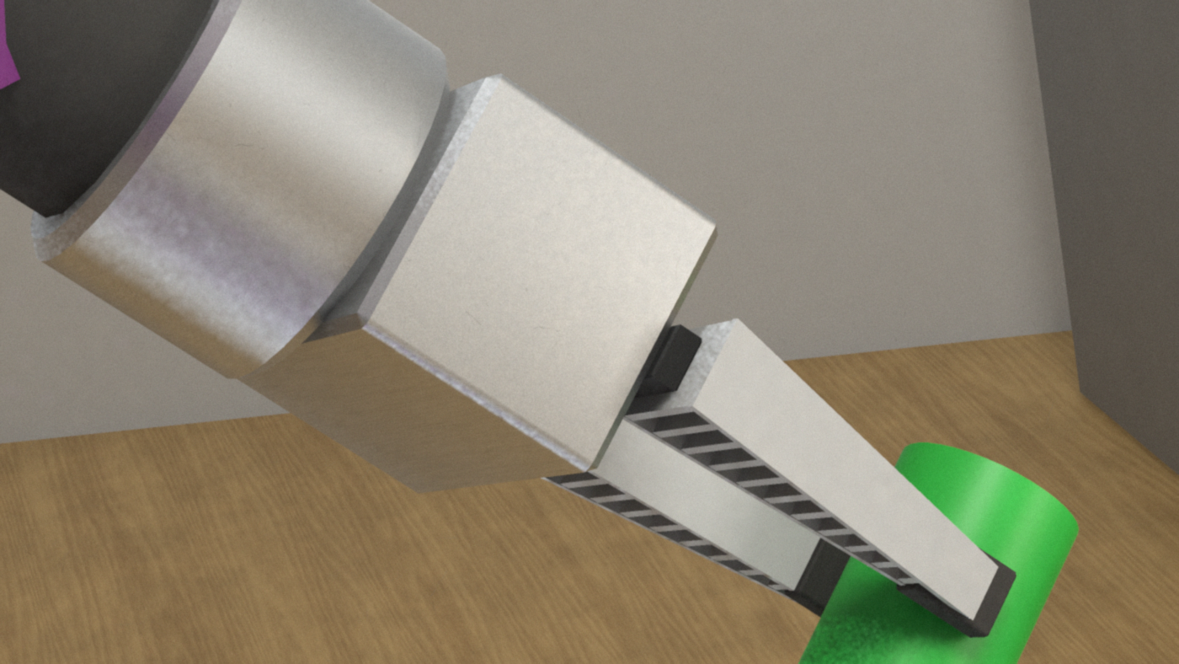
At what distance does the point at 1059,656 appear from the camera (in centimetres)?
242.8

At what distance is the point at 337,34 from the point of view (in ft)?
2.061

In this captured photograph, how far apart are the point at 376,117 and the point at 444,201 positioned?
0.020 m

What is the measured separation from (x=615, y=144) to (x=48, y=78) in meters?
2.342

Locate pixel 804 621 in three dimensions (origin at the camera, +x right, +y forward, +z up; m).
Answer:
(0.157, 2.545, -0.211)

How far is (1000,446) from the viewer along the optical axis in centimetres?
276.7

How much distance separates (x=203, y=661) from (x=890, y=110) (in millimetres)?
739

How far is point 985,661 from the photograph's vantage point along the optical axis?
27.09 inches

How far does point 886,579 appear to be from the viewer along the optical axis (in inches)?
27.19

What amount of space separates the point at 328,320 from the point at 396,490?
2.269m

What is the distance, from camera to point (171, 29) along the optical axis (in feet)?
2.028

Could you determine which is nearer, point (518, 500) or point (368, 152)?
point (368, 152)

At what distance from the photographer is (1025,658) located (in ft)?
7.987

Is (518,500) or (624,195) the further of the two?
(518,500)

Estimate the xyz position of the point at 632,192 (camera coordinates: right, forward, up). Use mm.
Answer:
(8, 639, 26)

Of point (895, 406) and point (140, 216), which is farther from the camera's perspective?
point (895, 406)

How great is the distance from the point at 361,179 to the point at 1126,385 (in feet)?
7.036

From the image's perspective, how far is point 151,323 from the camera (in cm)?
64.2

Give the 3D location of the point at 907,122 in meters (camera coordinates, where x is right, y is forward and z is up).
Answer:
(0.265, 2.906, 0.174)

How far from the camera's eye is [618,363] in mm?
634

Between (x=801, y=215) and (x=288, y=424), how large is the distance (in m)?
0.492
